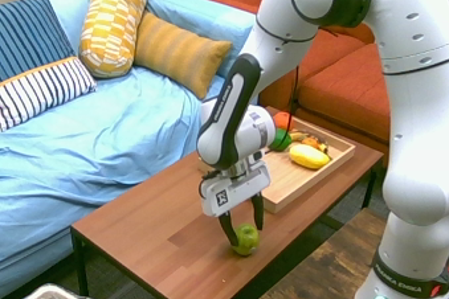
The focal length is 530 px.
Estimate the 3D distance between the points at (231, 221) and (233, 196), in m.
0.059
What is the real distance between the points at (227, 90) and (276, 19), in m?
0.160
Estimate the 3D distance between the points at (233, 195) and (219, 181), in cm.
5.4
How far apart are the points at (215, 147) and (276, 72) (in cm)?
19.1
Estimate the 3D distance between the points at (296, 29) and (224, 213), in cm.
46.9
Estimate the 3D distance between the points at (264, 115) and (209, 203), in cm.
22.7
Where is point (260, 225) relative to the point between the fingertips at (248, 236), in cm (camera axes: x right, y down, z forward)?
3.1, -2.4, 1.4
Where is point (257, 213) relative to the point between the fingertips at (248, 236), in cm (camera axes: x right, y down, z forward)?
2.3, -5.4, 0.5
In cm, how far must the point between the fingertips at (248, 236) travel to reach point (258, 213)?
6.0
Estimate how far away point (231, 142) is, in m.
1.024
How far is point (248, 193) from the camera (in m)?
1.237
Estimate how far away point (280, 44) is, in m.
0.920
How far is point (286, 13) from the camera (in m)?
0.882
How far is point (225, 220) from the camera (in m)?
1.212
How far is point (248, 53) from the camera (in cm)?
95.2
